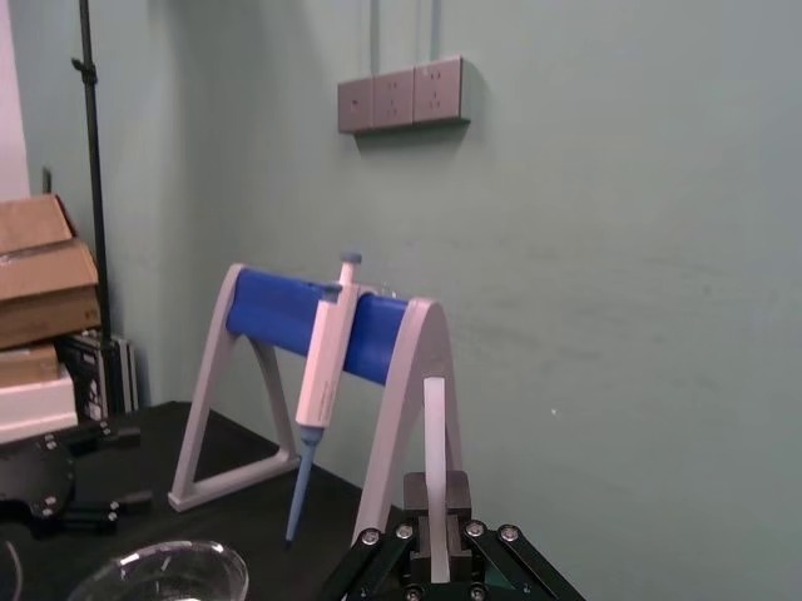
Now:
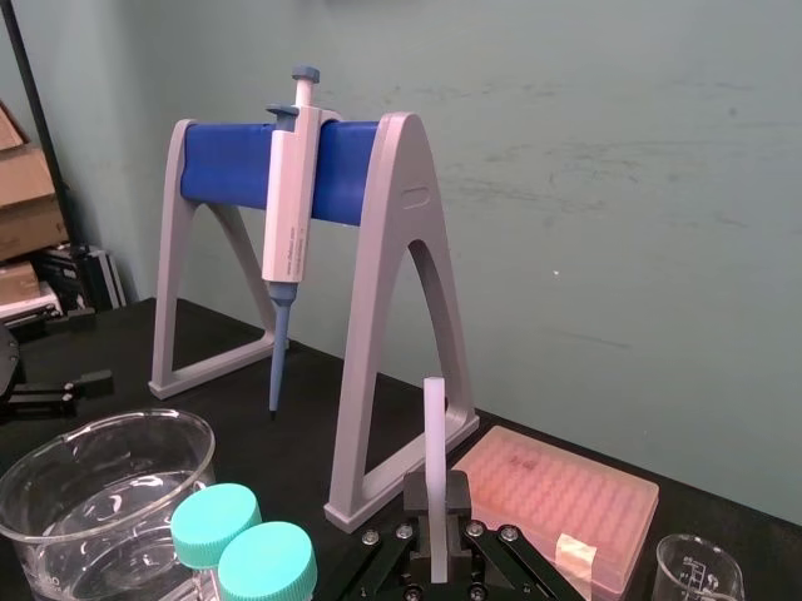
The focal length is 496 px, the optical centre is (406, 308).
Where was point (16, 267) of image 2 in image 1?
[40, 349]
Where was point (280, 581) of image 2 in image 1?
out of view
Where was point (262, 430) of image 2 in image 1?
[272, 552]
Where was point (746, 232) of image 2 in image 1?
[724, 393]
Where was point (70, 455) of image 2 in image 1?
[121, 576]
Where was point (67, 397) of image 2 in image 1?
[112, 516]
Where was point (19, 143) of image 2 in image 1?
[69, 237]
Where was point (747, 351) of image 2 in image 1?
[732, 505]
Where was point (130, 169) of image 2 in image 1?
[165, 270]
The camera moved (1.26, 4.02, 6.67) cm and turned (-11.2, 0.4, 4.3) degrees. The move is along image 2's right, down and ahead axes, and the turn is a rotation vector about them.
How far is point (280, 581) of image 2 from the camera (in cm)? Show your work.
In image 1: out of view, so can't triangulate
Depth ≈ 16.8 cm
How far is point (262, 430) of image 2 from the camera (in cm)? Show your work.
In image 1: (272, 552)
Lens distortion: small
With the camera's turn undone = (272, 552) rotated by (11.2, -0.4, -4.3) degrees = (292, 450)
Disparity in x = 292 - 262 = 30 px
Pixels from centre = 292 - 406 = -114 px
Depth = (focal length * move right - pixels from centre * move ahead) / disparity = (496 * 1.26 - (-114) * 6.67) / 30 = (624.96 - (-760.38)) / 30 = 1385.34 / 30 = 46.2 cm
